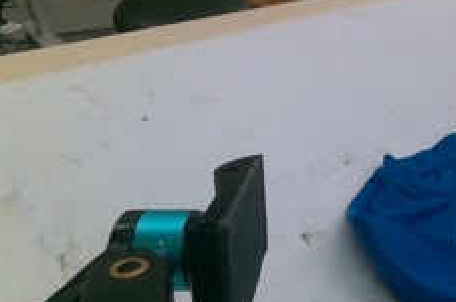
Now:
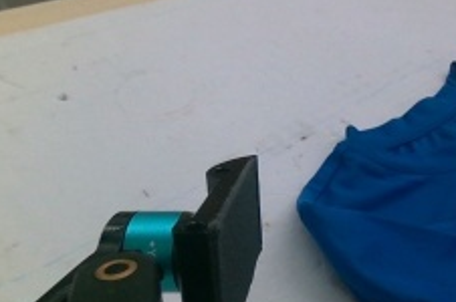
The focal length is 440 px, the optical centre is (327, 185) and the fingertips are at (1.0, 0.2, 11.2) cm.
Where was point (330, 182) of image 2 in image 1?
[371, 200]
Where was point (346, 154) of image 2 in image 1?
[384, 177]
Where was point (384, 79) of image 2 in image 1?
[415, 115]
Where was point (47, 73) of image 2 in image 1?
[129, 97]
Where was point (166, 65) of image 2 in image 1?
[228, 95]
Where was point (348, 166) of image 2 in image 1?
[386, 187]
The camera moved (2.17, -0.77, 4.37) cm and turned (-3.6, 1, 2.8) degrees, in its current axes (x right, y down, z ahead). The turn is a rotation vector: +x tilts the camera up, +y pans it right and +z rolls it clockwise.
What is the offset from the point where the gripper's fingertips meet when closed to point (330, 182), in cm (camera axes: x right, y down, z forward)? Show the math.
In image 1: (371, 200)
Lens distortion: small
Corrected for the turn = (371, 200) rotated by (3.6, -1, -2.8) degrees = (363, 170)
Shift in x = 363 - 330 = 33 px
Pixels from centre = 363 - 327 = 36 px
Depth = (focal length * move right - pixels from centre * move ahead) / shift = (440 * 2.17 - 36 * 4.37) / 33 = (954.8 - 157.32) / 33 = 797.48 / 33 = 24.2 cm
Right of the camera = (x - centre x) * depth / focal length = (330 - 327) * 24.2 / 440 = 0.2 cm
Down from the camera = (y - centre y) * depth / focal length = (182 - 185) * 24.2 / 440 = -0.2 cm
From the fingertips = (right, down, depth) - fingertips = (0.2, -0.2, 24.2) - (1.0, 0.2, 11.2) = (-0.8, -0.4, 13.0) cm
Would the fingertips close on that exact spot? no
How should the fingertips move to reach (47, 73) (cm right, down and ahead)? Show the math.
In image 1: (129, 97)
Lens distortion: small
Corrected for the turn = (129, 97) rotated by (3.6, -1, -2.8) degrees = (112, 77)
Shift in x = 112 - 47 = 65 px
Pixels from centre = 112 - 327 = -215 px
Depth = (focal length * move right - pixels from centre * move ahead) / shift = (440 * 2.17 - (-215) * 4.37) / 65 = (954.8 - (-939.55)) / 65 = 1894.35 / 65 = 29.1 cm
Right of the camera ~ -18.7 cm
Down from the camera ~ -7.5 cm
From the fingertips = (right, down, depth) - fingertips = (-18.7, -7.5, 29.1) - (1.0, 0.2, 11.2) = (-19.7, -7.7, 17.9) cm
Would the fingertips close on that exact spot? no
